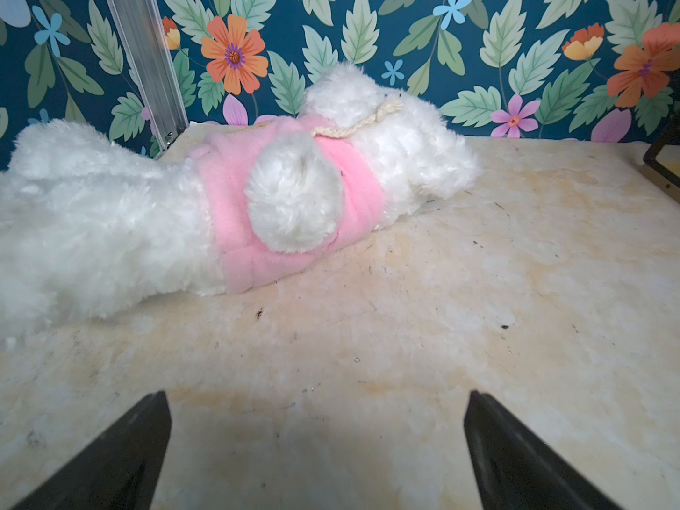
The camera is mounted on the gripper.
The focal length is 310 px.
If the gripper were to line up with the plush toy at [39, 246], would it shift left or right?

Left, as far as I can tell.

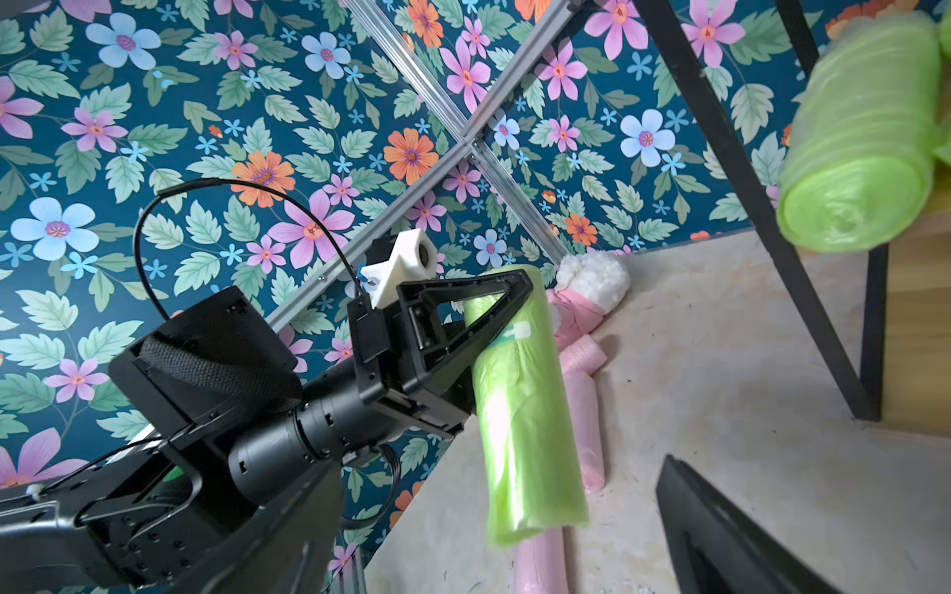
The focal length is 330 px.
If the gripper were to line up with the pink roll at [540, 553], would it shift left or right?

Right, as far as I can tell.

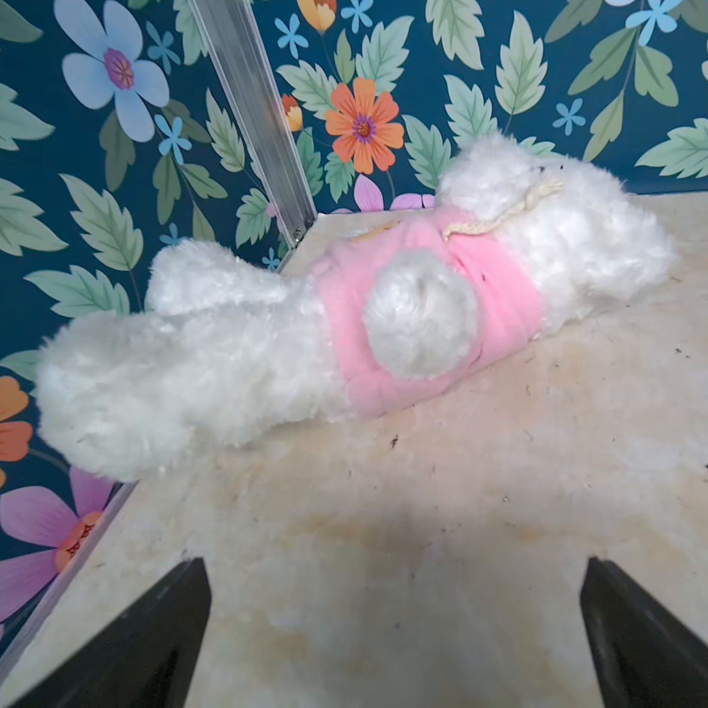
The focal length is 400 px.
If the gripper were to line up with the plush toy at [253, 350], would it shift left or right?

Left, as far as I can tell.

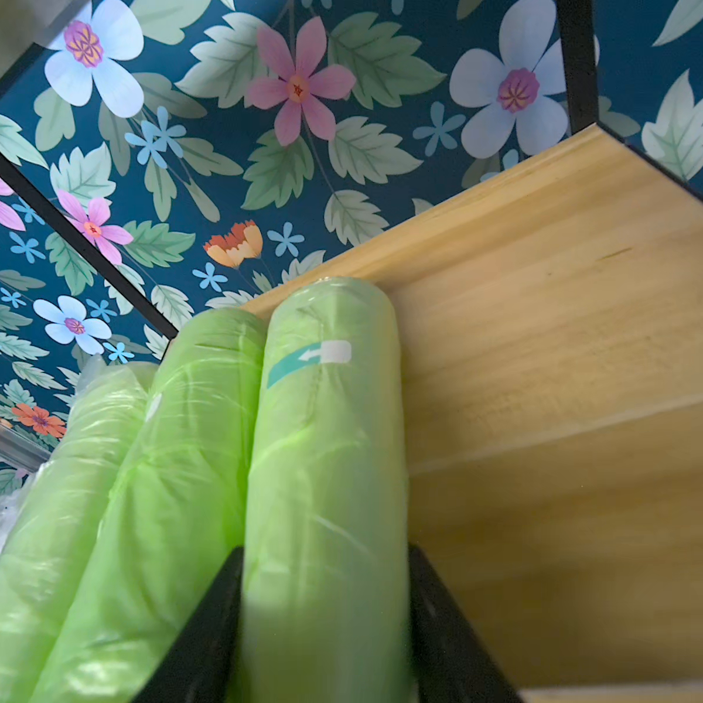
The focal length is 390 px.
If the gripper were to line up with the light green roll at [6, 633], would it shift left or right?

Left, as far as I can tell.

